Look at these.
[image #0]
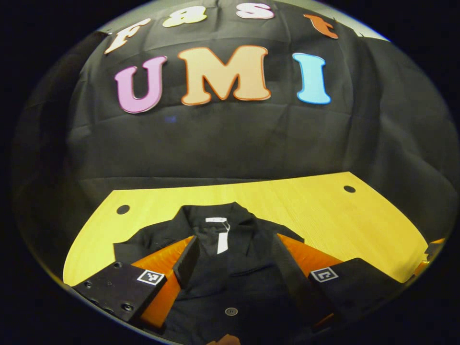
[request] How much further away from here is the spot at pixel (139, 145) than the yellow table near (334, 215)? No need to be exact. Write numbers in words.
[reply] two hundred seventy-eight millimetres
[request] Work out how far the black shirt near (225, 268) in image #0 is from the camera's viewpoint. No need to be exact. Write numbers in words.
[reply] two hundred thirteen millimetres
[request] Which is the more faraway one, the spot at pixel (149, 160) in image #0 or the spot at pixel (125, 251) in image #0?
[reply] the spot at pixel (149, 160) in image #0
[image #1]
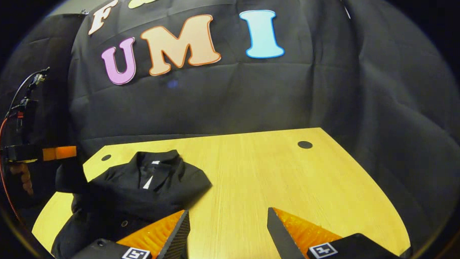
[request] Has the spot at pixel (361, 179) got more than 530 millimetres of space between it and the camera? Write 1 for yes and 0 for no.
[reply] 0
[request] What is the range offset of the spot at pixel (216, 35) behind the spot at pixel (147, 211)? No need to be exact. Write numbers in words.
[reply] three hundred fifty-three millimetres
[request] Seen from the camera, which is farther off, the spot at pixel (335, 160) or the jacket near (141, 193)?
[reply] the spot at pixel (335, 160)
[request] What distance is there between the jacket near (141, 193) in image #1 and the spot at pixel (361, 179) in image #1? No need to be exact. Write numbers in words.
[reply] five hundred ninety-one millimetres
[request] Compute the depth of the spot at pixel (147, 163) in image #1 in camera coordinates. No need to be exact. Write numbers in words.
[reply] five hundred sixteen millimetres
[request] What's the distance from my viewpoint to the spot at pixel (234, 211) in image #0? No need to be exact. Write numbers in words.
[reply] three hundred sixty millimetres
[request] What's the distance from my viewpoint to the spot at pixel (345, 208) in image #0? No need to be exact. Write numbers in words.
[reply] three hundred fifty-six millimetres
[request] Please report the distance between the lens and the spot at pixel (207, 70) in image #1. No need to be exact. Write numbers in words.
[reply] seven hundred two millimetres
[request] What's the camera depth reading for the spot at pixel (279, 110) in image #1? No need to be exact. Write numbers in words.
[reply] seven hundred twenty-two millimetres
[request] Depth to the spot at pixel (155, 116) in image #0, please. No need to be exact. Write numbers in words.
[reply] five hundred sixty-one millimetres
